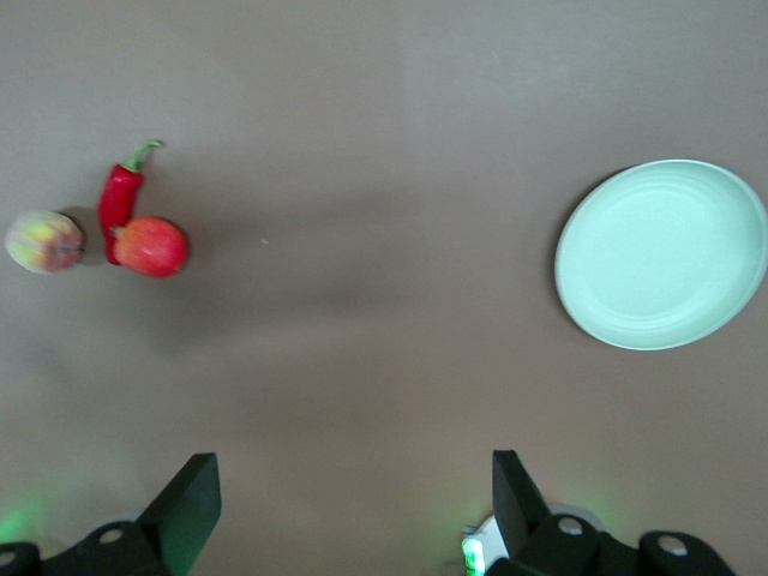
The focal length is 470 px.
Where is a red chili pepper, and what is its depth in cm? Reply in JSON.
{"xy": [124, 183], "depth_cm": 55.4}
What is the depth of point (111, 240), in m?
0.582
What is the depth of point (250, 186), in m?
0.575
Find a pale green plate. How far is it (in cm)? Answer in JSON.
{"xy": [663, 255], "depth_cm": 53.8}
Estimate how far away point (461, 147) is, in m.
0.532
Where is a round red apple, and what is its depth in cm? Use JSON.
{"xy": [150, 246], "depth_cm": 54.9}
